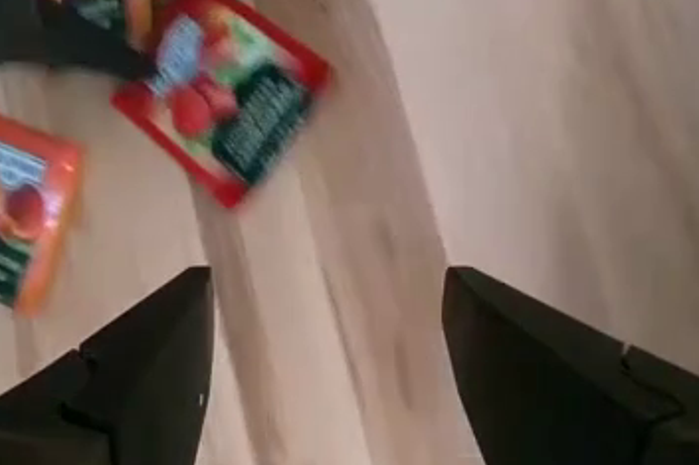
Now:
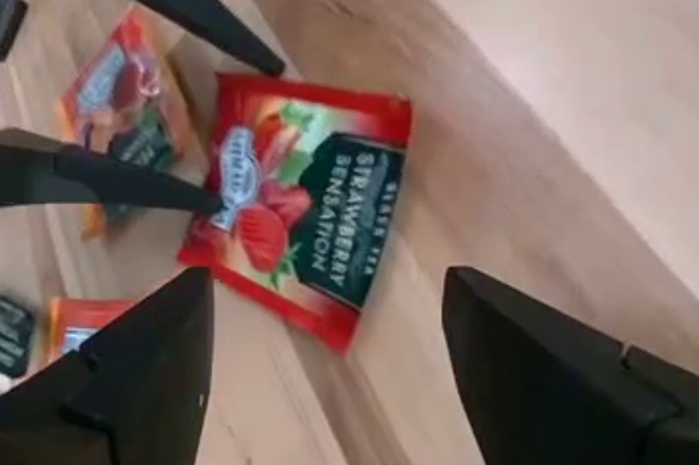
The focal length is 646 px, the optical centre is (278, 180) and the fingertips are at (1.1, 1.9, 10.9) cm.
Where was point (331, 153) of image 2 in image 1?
[261, 73]
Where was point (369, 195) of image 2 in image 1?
[279, 114]
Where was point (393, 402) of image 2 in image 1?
[254, 253]
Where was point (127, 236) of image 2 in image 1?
[64, 69]
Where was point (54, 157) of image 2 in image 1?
[44, 16]
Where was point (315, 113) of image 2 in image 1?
[257, 39]
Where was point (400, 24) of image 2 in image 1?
[345, 20]
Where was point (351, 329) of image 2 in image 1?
[239, 197]
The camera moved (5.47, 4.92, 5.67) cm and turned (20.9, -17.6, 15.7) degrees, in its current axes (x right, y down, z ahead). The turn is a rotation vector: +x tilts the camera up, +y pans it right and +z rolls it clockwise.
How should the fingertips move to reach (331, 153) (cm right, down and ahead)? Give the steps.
Same point in image 1: (261, 73)
Lens distortion: small
Corrected for the turn = (261, 73) rotated by (-20.9, 17.6, -15.7) degrees = (468, 291)
Shift in y = 291 - 153 = 138 px
Pixels from centre = 291 - 180 = 111 px
Depth = (focal length * move down - pixels from centre * move ahead) / shift = (646 * 4.92 - 111 * 5.67) / 138 = (3178.32 - 629.37) / 138 = 2548.95 / 138 = 18.5 cm
Right of the camera = (x - centre x) * depth / focal length = (331 - 278) * 18.5 / 646 = 1.5 cm
Down from the camera = (y - centre y) * depth / focal length = (153 - 180) * 18.5 / 646 = -0.8 cm
From the fingertips = (right, down, depth) - fingertips = (1.5, -0.8, 18.5) - (1.1, 1.9, 10.9) = (0.4, -2.7, 7.6) cm
Between the fingers? no
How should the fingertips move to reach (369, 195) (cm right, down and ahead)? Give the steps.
Same point in image 1: (279, 114)
Lens distortion: small
Corrected for the turn = (279, 114) rotated by (-20.9, 17.6, -15.7) degrees = (501, 328)
Shift in y = 328 - 195 = 133 px
Pixels from centre = 328 - 180 = 148 px
Depth = (focal length * move down - pixels from centre * move ahead) / shift = (646 * 4.92 - 148 * 5.67) / 133 = (3178.32 - 839.16) / 133 = 2339.16 / 133 = 17.6 cm
Right of the camera = (x - centre x) * depth / focal length = (369 - 278) * 17.6 / 646 = 2.5 cm
Down from the camera = (y - centre y) * depth / focal length = (195 - 180) * 17.6 / 646 = 0.4 cm
From the fingertips = (right, down, depth) - fingertips = (2.5, 0.4, 17.6) - (1.1, 1.9, 10.9) = (1.4, -1.5, 6.7) cm
Between the fingers? no
